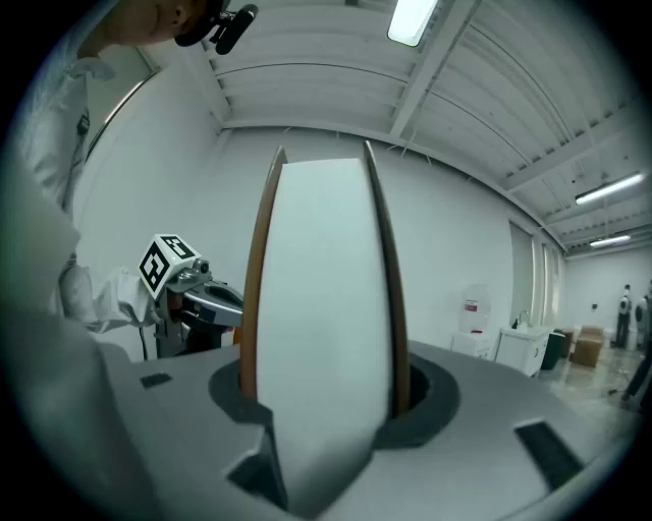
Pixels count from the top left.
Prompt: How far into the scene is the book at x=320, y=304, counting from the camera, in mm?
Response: Along the camera's viewing axis, the book at x=320, y=304 is 68 mm out.

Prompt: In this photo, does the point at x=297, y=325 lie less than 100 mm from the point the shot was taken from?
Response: yes

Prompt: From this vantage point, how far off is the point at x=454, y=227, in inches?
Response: The range from the camera to the point at x=454, y=227 is 53.5 in.

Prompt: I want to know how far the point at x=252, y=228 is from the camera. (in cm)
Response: The camera is separated from the point at x=252, y=228 by 126.5 cm.

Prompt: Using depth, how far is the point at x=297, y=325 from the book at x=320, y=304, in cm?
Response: The real-world distance between the point at x=297, y=325 and the book at x=320, y=304 is approximately 1.4 cm.

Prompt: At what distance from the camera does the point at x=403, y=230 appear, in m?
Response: The point at x=403, y=230 has a depth from the camera of 1.321 m.

